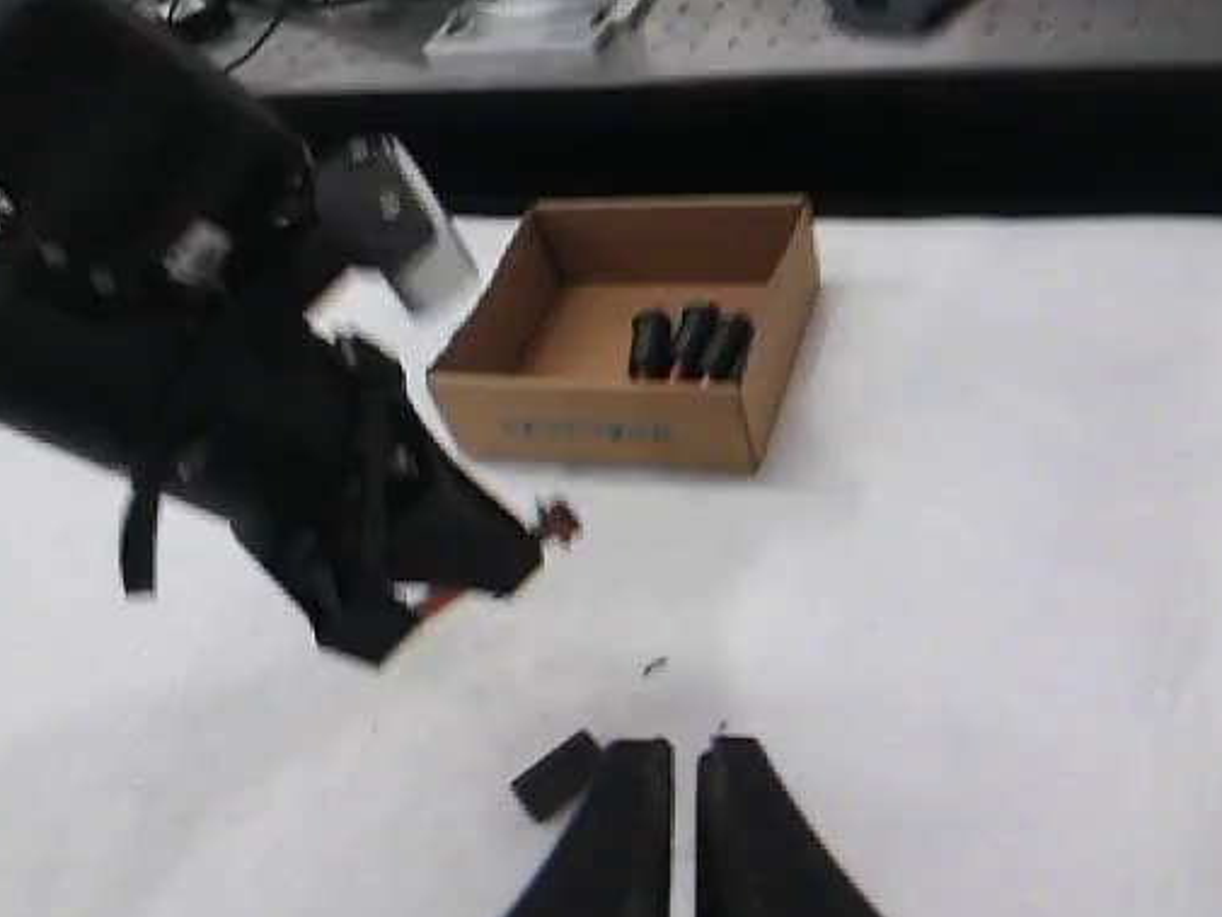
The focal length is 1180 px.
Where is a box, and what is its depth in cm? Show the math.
Pixel: (531, 422)
Edge pixels: (453, 336), (804, 336)
Size in the image = 804 − 453 = 351 px
Real size ≈ 16.4 cm
Depth = focal length × real size / size in the image = 1180 × 16.4 / 351 = 55.1 cm
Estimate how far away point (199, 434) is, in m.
0.295
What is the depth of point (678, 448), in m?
0.510
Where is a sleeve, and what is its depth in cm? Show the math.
Pixel: (552, 777)
Edge pixels: (523, 807), (598, 746)
Size in the image = √((598 − 523)² + (807 − 746)²) = 97 px
Real size ≈ 3.4 cm
Depth = focal length × real size / size in the image = 1180 × 3.4 / 97 = 41.4 cm
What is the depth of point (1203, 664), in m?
0.401
